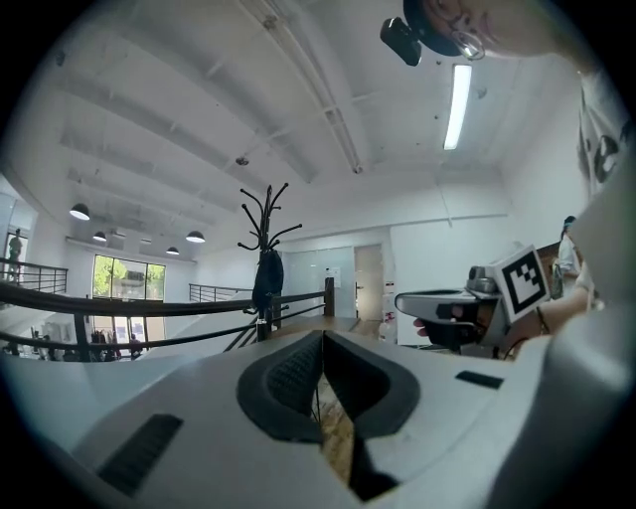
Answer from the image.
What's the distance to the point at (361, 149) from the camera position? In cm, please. around 238.1 cm
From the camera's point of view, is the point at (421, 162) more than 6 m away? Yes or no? no
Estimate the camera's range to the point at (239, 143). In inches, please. around 91.0 in
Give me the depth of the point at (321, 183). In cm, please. around 339.4 cm
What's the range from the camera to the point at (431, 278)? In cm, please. around 225.8 cm
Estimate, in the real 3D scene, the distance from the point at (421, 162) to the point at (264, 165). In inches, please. around 133.1 in
